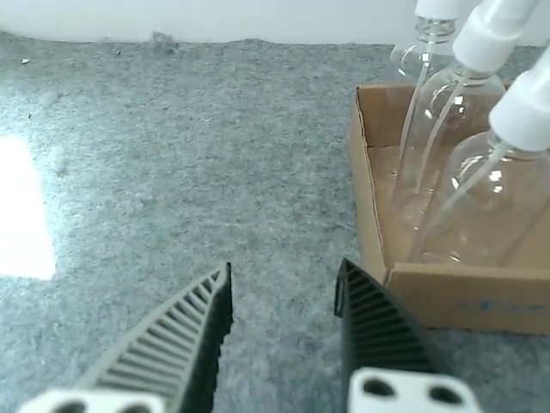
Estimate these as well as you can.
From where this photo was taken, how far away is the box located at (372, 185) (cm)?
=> About 21.4 centimetres from the camera.
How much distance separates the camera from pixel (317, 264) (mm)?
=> The depth is 237 millimetres.
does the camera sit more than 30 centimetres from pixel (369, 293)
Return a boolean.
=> false
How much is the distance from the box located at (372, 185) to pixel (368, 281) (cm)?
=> It comes to 10.4 centimetres.
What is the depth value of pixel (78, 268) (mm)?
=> Somewhere near 245 millimetres.
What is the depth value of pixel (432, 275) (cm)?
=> Roughly 16.7 centimetres from the viewpoint.
